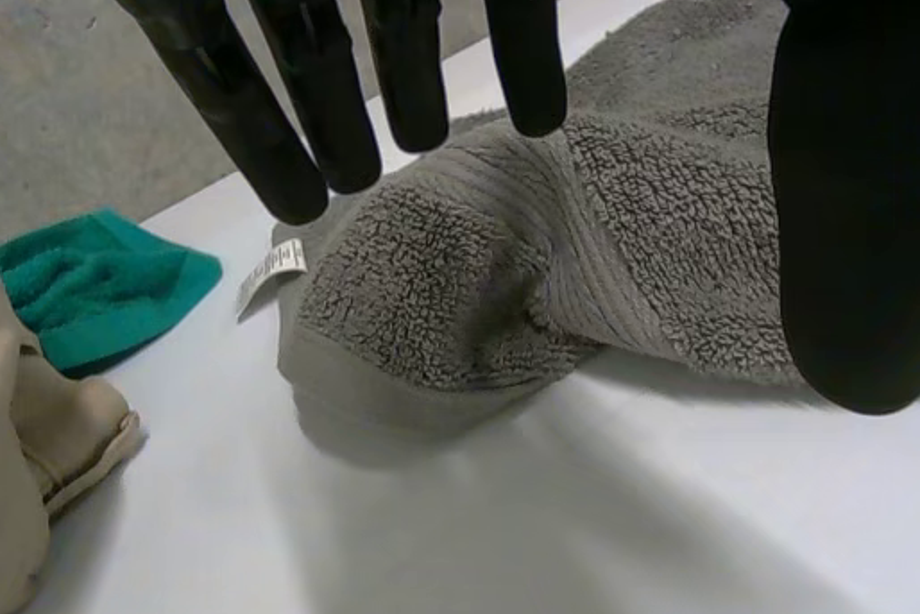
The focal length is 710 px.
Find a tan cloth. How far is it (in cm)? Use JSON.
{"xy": [40, 435], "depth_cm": 25.4}
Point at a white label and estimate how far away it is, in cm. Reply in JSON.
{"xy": [285, 260], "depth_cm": 38.5}
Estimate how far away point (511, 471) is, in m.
0.20
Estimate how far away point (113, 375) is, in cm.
34.7
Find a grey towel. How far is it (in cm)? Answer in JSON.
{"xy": [509, 256], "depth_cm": 20.9}
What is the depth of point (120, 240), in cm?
48.1
